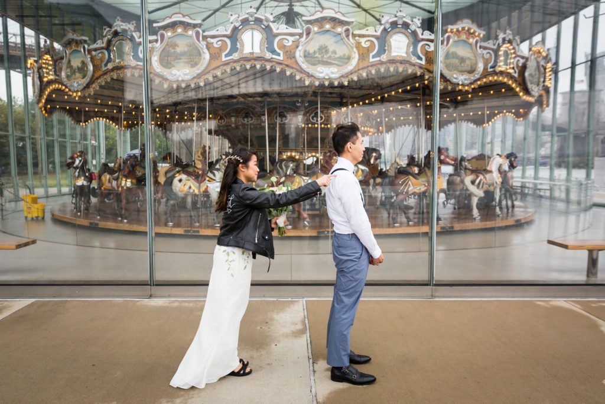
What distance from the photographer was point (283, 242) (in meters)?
6.04

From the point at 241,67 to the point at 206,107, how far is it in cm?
214

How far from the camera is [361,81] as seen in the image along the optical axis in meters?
6.99

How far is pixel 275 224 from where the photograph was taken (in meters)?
2.96

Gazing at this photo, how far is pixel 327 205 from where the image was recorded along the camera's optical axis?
2834 mm

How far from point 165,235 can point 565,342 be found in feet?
15.6

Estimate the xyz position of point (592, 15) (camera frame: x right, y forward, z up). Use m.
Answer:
(3.91, 5.59, 2.51)

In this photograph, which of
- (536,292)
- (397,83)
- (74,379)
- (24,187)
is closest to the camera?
(74,379)

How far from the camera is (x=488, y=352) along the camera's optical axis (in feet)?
10.7

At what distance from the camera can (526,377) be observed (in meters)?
2.86

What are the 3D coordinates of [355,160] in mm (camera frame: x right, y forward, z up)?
(352, 2762, 279)

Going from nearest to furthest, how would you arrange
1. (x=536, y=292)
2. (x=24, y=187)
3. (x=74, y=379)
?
(x=74, y=379), (x=536, y=292), (x=24, y=187)

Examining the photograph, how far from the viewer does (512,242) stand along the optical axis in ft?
21.7

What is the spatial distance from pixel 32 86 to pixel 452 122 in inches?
255

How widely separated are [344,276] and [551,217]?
618cm

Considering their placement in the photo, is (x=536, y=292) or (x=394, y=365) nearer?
(x=394, y=365)

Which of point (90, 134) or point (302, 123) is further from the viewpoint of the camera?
point (302, 123)

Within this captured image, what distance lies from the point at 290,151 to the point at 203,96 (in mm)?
1851

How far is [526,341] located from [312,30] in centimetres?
440

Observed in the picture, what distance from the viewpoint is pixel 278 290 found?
15.5 feet

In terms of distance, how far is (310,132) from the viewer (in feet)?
25.2

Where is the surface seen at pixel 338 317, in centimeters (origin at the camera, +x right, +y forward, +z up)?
(24, 277, -77)

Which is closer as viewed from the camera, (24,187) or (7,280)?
(7,280)
